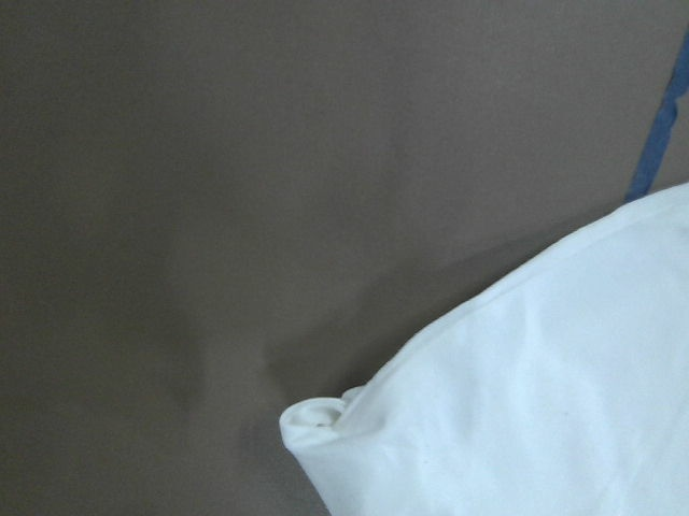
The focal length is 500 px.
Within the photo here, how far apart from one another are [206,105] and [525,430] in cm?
16.5

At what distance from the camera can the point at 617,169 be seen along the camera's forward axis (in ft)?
0.642

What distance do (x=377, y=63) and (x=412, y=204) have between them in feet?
0.167

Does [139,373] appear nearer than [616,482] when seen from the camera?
Yes

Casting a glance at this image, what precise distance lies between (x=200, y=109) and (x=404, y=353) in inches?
4.23

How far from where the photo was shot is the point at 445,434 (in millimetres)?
176

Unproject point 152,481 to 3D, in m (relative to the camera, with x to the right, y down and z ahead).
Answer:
(-0.068, 0.077, 0.176)

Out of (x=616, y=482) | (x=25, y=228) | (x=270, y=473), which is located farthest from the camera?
(x=616, y=482)

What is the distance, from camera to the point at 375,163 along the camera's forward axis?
17.9cm

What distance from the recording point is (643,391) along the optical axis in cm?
20.3

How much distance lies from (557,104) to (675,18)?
0.201 ft

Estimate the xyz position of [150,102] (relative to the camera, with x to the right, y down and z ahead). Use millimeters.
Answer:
(-64, -52, 164)

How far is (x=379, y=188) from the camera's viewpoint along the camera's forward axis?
180 millimetres

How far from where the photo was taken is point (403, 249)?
0.602ft

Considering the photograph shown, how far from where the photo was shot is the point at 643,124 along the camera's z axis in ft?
0.642

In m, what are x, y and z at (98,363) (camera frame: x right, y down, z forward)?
(-0.083, 0.035, 0.168)

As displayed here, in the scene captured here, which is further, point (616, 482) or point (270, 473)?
point (616, 482)

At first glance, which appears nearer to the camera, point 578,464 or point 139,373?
point 139,373

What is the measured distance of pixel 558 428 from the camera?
19.4 centimetres

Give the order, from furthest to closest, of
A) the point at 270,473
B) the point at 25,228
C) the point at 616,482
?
the point at 616,482
the point at 270,473
the point at 25,228

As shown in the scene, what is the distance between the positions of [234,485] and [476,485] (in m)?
0.088

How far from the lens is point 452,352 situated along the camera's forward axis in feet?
0.586

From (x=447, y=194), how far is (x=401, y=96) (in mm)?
39
